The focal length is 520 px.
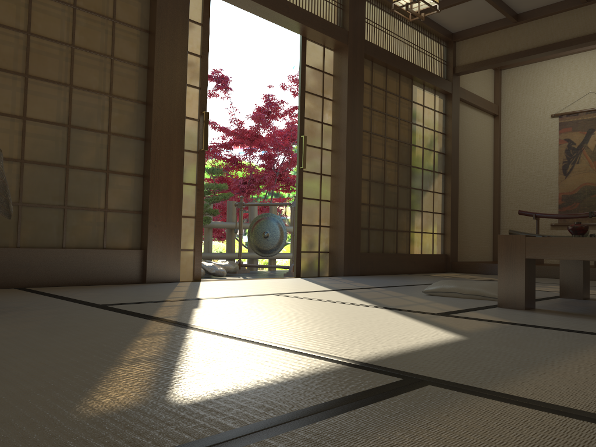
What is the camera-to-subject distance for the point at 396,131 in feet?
18.7

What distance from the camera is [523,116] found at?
7.22 meters

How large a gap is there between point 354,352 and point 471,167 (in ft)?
20.1

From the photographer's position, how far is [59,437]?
703 millimetres

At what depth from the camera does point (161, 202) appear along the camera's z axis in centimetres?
351

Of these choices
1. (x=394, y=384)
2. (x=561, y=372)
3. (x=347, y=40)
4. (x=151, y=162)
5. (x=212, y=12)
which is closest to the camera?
(x=394, y=384)

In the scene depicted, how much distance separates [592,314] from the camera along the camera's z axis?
2313mm

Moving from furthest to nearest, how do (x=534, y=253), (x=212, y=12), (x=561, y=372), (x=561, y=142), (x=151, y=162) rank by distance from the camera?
(x=212, y=12), (x=561, y=142), (x=151, y=162), (x=534, y=253), (x=561, y=372)

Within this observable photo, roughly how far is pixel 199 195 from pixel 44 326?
2.41 metres

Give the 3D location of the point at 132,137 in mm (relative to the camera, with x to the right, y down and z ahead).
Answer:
(-1108, -580, 3465)

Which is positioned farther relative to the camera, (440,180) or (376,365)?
(440,180)

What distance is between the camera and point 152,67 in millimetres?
3509

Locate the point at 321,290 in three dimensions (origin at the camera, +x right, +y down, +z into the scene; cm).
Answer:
(15, 42, 323)

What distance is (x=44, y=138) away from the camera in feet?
10.1

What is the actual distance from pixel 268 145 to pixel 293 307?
7.84 meters

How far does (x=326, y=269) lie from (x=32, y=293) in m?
2.91

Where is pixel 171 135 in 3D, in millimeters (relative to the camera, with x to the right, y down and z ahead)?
(-874, -611, 3579)

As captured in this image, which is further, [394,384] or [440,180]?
[440,180]

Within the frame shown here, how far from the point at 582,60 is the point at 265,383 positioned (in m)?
7.26

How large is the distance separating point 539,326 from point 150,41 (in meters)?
3.00

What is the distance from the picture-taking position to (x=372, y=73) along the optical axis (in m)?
5.39

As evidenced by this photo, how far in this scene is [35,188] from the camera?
303 cm
